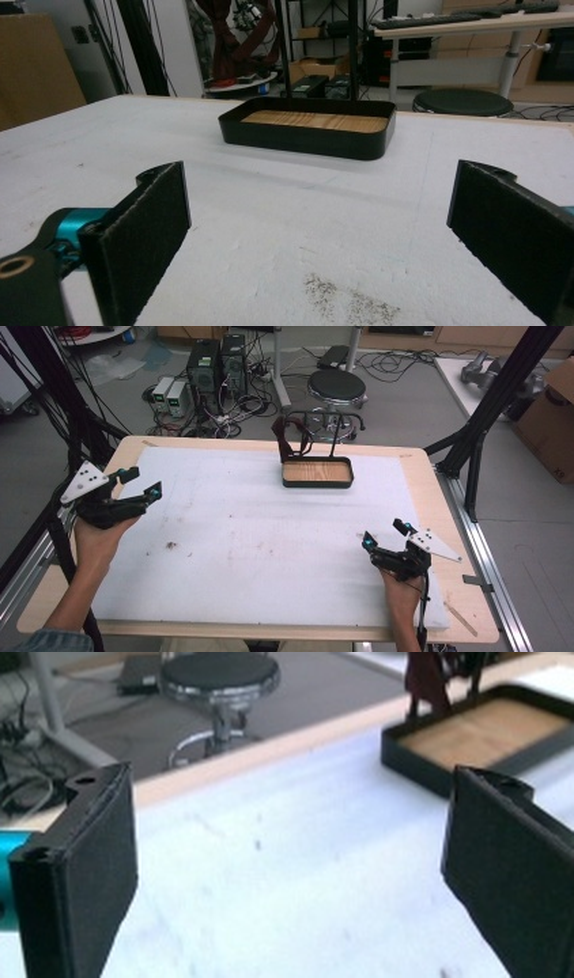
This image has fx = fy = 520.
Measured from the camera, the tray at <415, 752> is 44 cm away.
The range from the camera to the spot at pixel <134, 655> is 256 cm.
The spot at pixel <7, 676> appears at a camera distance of 243 cm.
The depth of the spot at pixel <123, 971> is 30 cm.
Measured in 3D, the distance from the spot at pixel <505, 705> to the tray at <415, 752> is 19 cm.
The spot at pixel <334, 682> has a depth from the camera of 237 cm.
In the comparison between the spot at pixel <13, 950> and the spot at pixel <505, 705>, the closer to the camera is the spot at pixel <13, 950>.
